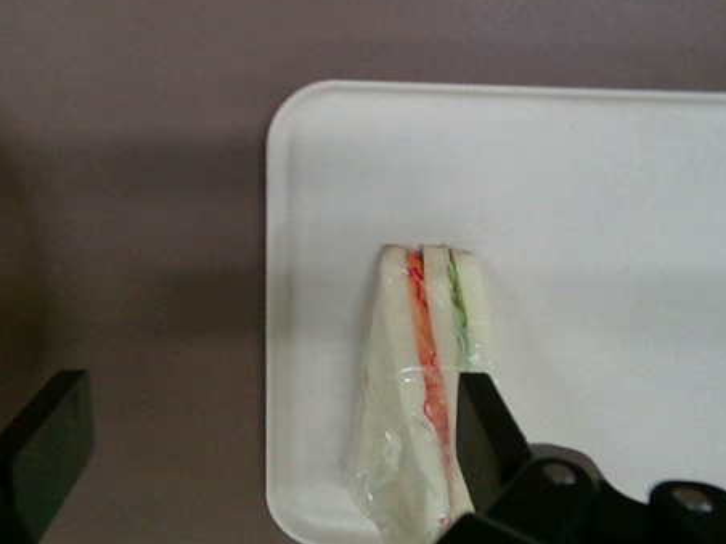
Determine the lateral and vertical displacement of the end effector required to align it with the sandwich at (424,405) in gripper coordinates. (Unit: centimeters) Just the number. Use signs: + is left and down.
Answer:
(-5.6, 6.4)
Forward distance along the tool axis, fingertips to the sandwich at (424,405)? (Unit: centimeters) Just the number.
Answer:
10.0
